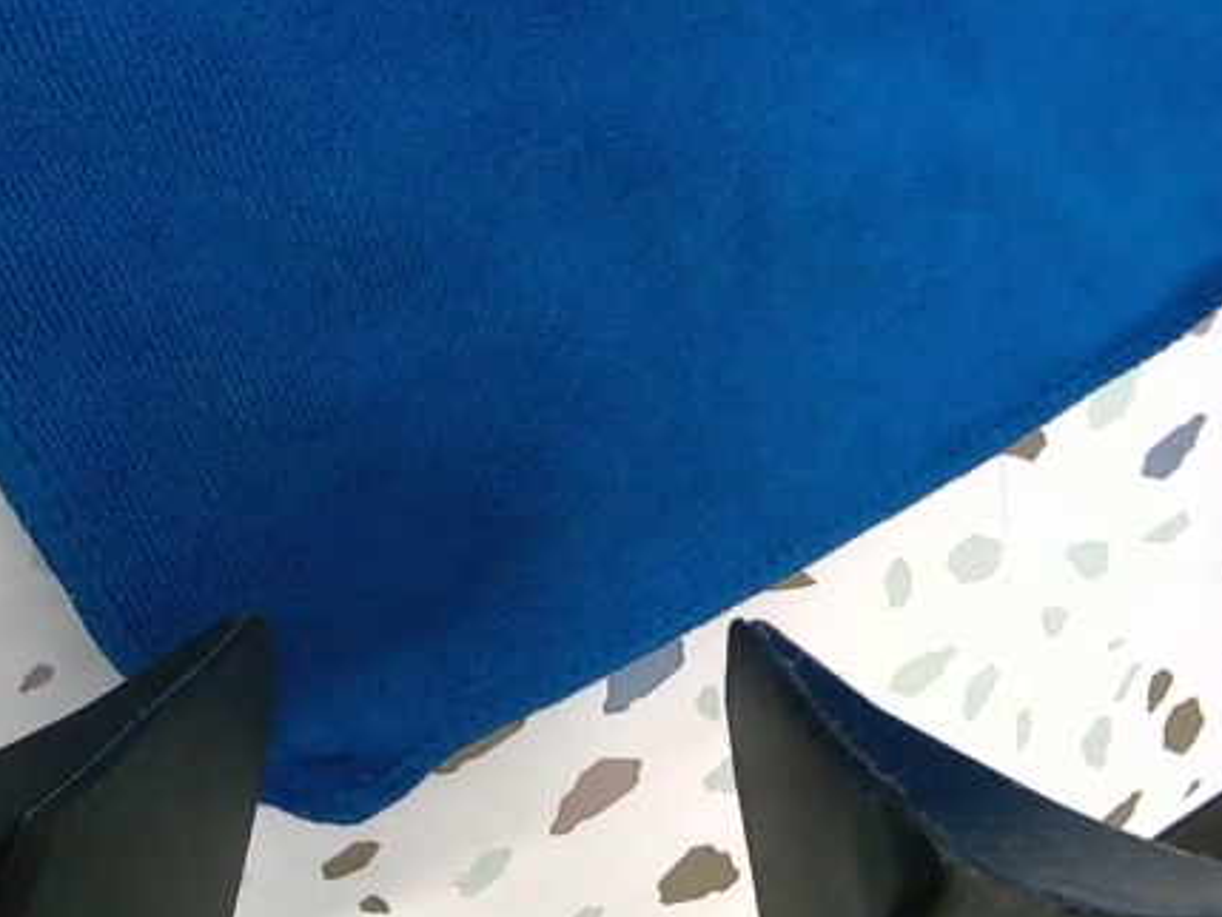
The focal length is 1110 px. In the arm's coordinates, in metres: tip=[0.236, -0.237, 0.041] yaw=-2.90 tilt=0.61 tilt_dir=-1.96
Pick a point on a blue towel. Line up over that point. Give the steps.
Blue towel: at (445, 212)
Going straight down, the gripper lands at: (437, 560)
Error right in the picture ≈ 0.003 m
Error up in the picture ≈ 0.053 m
Picture right, in the arm's axes = (cos(yaw), sin(yaw)) = (cos(-2.90), sin(-2.90)) = (-0.971, -0.239)
Picture up, in the arm's axes = (-sin(yaw), cos(yaw)) = (0.239, -0.971)
Move = error right × picture right + error up × picture up = 0.003 × (-0.971, -0.239) + 0.053 × (0.239, -0.971) = (0.010, -0.052) m
Target = tip + move = (0.236, -0.237) + (0.010, -0.052) = (0.246, -0.289) m
Length of the move = √(0.010² + (-0.052)²) = 0.053 m
Already lined up (within 0.02 m)? 0.053 ≥ 0.02, so no
